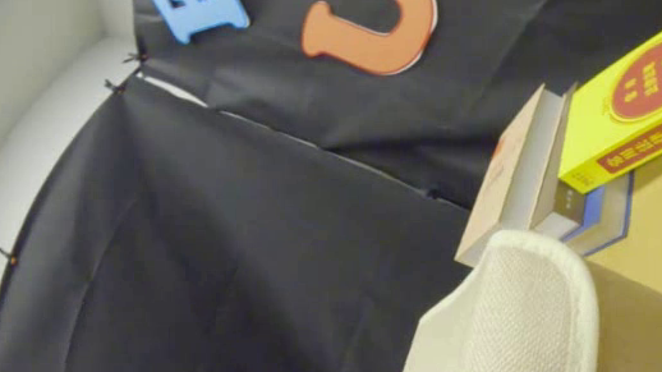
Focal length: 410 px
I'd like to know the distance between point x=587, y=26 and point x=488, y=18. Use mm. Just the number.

180

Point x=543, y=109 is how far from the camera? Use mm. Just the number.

529

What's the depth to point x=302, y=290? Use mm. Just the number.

952

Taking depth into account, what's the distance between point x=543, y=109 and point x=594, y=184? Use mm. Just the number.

202

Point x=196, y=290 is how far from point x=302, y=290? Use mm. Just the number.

281

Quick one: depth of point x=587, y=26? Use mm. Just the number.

569

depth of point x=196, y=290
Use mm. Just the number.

966

